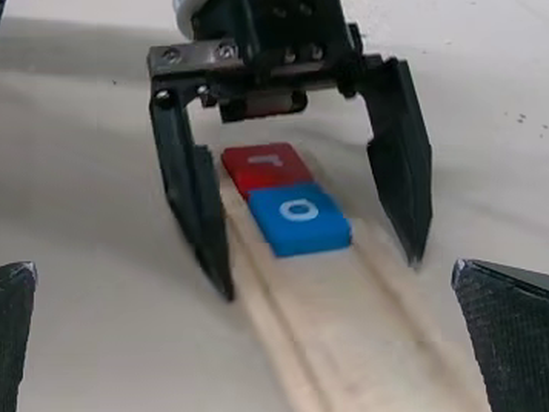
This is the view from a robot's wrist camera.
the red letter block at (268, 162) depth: 255 mm
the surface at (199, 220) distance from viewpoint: 201 mm
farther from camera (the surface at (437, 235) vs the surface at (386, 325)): the surface at (437, 235)
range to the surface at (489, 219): 253 mm
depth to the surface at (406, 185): 224 mm
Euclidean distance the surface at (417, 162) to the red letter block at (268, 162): 62 mm
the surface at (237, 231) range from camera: 225 mm
